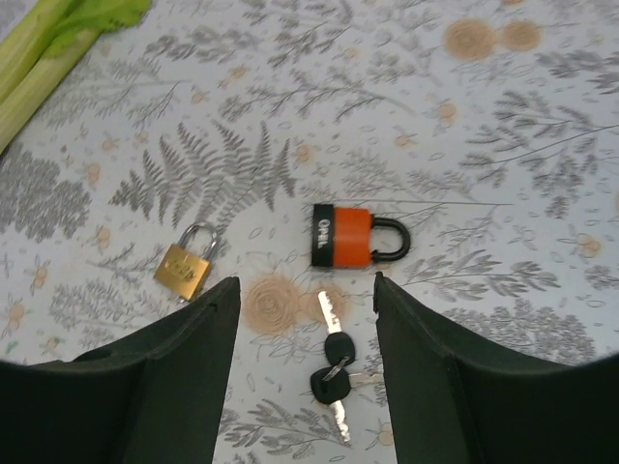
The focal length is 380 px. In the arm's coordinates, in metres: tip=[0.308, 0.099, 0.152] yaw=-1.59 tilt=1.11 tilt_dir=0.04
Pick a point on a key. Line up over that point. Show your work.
Key: at (340, 348)
Spot straight below the gripper: (331, 304)
Offset right in the picture: about 0.007 m
Offset up in the picture: about -0.031 m
Picture right, in the arm's axes = (cos(yaw), sin(yaw)) = (cos(-1.59), sin(-1.59)) = (-0.019, -1.000)
Picture up, in the arm's axes = (-sin(yaw), cos(yaw)) = (1.000, -0.019)
Move = offset right * picture right + offset up * picture up = 0.007 * (-0.019, -1.000) + (-0.031) * (1.000, -0.019) = (-0.031, -0.006) m
Goal = tip + move = (0.308, 0.099) + (-0.031, -0.006) = (0.277, 0.093) m
Length of the move = sqrt((-0.031)^2 + (-0.006)^2) = 0.032 m
Lined up to begin with (within 0.02 m)? 0.032 >= 0.02, so no
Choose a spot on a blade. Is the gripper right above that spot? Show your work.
Blade: at (334, 326)
Spot straight below the gripper: (331, 304)
Offset right in the picture: about 0.002 m
Offset up in the picture: about -0.016 m
Picture right, in the arm's axes = (cos(yaw), sin(yaw)) = (cos(-1.59), sin(-1.59)) = (-0.019, -1.000)
Picture up, in the arm's axes = (-sin(yaw), cos(yaw)) = (1.000, -0.019)
Move = offset right * picture right + offset up * picture up = 0.002 * (-0.019, -1.000) + (-0.016) * (1.000, -0.019) = (-0.016, -0.002) m
Goal = tip + move = (0.308, 0.099) + (-0.016, -0.002) = (0.292, 0.097) m
Length of the move = sqrt((-0.016)^2 + (-0.002)^2) = 0.016 m
Lined up (within 0.02 m)? 0.016 < 0.02, so yes
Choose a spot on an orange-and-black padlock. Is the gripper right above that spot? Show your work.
Orange-and-black padlock: at (340, 229)
Spot straight below the gripper: (331, 304)
Offset right in the picture: about 0.009 m
Offset up in the picture: about 0.050 m
Picture right, in the arm's axes = (cos(yaw), sin(yaw)) = (cos(-1.59), sin(-1.59)) = (-0.019, -1.000)
Picture up, in the arm's axes = (-sin(yaw), cos(yaw)) = (1.000, -0.019)
Move = offset right * picture right + offset up * picture up = 0.009 * (-0.019, -1.000) + 0.050 * (1.000, -0.019) = (0.050, -0.010) m
Goal = tip + move = (0.308, 0.099) + (0.050, -0.010) = (0.358, 0.089) m
Length of the move = sqrt(0.050^2 + (-0.010)^2) = 0.051 m
Lined up (within 0.02 m)? 0.051 >= 0.02, so no
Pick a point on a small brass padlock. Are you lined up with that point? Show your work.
Small brass padlock: at (181, 271)
Spot straight below the gripper: (331, 304)
Offset right in the picture: about -0.111 m
Offset up in the picture: about 0.024 m
Picture right, in the arm's axes = (cos(yaw), sin(yaw)) = (cos(-1.59), sin(-1.59)) = (-0.019, -1.000)
Picture up, in the arm's axes = (-sin(yaw), cos(yaw)) = (1.000, -0.019)
Move = offset right * picture right + offset up * picture up = -0.111 * (-0.019, -1.000) + 0.024 * (1.000, -0.019) = (0.026, 0.111) m
Goal = tip + move = (0.308, 0.099) + (0.026, 0.111) = (0.334, 0.210) m
Length of the move = sqrt(0.026^2 + 0.111^2) = 0.114 m
Lined up (within 0.02 m)? 0.114 >= 0.02, so no
